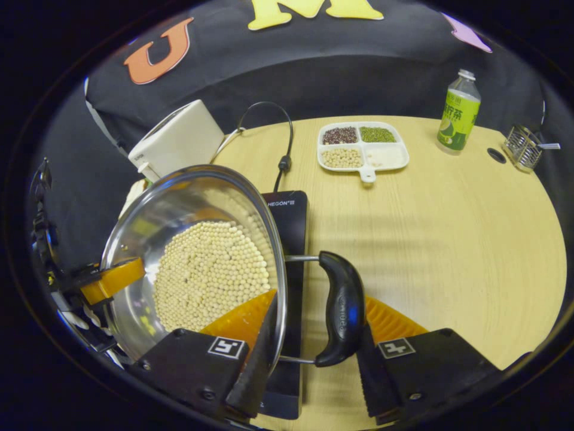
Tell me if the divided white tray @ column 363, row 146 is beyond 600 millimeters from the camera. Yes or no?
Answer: No
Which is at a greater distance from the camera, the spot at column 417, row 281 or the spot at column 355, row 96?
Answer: The spot at column 355, row 96
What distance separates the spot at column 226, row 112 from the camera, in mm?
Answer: 526 millimeters
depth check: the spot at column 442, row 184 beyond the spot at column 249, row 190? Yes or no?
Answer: Yes
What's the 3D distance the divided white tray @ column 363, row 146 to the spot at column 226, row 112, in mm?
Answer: 474 millimeters
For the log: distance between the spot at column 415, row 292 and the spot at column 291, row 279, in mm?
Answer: 144 millimeters
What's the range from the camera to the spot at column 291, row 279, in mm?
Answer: 183 millimeters
